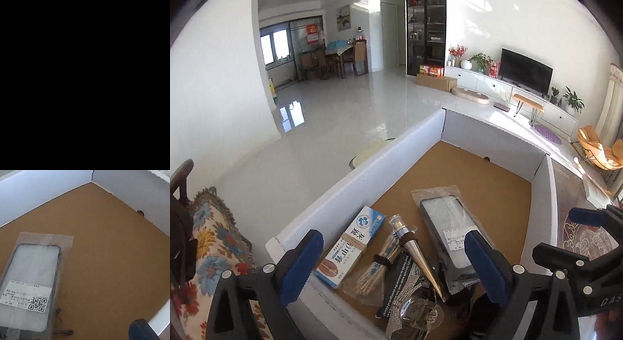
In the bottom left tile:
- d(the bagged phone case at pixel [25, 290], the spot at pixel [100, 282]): 11.0 centimeters
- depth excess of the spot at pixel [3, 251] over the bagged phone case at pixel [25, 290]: 7.5 centimeters
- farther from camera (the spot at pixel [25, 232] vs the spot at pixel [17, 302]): the spot at pixel [25, 232]
